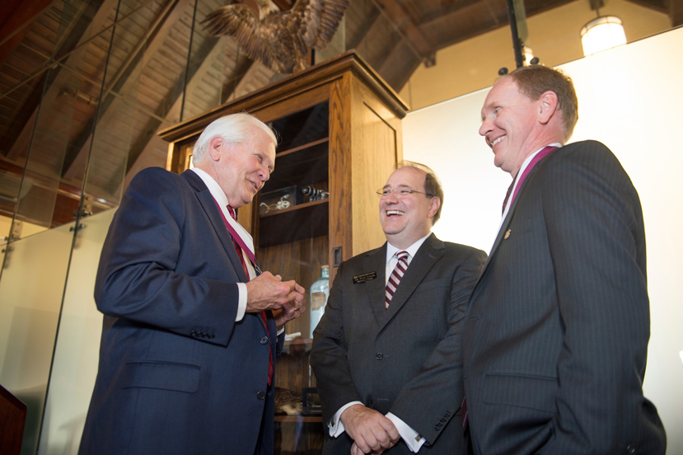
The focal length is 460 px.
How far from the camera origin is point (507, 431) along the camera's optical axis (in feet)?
2.84

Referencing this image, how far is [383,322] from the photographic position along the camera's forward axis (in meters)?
1.55

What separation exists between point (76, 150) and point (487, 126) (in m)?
3.23

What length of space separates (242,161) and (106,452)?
0.90 m

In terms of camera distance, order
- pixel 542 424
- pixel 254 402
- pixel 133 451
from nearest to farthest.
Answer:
pixel 542 424 → pixel 133 451 → pixel 254 402

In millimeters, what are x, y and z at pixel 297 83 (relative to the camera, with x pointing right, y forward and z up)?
(-227, 2367, 748)

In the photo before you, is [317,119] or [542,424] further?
[317,119]

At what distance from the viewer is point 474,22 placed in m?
2.87

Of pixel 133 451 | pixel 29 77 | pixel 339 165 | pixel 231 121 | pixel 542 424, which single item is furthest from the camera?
pixel 29 77

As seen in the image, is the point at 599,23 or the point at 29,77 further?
the point at 29,77

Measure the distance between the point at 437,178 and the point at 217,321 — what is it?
1.25 m

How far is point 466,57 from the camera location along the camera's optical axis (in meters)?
2.75

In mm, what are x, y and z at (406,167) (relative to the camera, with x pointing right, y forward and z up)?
(284, 1986, 261)

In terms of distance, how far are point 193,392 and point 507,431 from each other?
0.70 metres

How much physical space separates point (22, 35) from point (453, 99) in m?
3.72

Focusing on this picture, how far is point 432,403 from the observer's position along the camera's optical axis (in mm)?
1329

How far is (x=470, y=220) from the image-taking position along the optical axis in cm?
216

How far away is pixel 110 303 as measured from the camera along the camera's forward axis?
1.04 m

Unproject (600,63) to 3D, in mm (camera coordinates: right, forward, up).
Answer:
(1185, 2084, 749)

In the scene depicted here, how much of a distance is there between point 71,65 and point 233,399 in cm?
371

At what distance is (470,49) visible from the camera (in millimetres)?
2779

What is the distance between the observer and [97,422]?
1056mm

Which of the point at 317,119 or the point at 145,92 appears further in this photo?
the point at 145,92
